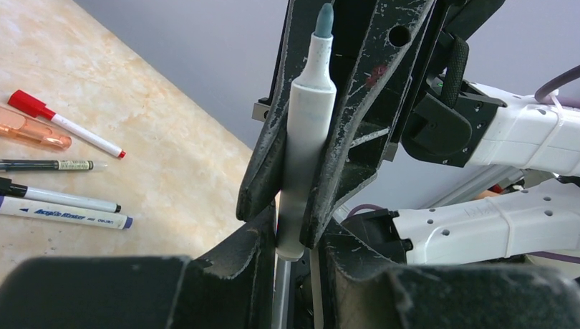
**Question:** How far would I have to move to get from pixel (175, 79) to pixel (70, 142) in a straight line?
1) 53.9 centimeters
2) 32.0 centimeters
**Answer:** 2

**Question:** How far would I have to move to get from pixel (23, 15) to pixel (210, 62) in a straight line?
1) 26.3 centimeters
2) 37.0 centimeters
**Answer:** 1

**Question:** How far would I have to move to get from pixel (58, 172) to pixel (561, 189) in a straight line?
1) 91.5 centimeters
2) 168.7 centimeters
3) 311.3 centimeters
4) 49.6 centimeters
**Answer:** 4

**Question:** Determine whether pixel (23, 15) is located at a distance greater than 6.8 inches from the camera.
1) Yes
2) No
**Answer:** 1

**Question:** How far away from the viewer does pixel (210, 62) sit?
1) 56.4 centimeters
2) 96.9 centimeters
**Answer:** 1

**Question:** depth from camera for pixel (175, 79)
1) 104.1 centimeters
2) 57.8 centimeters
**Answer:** 2

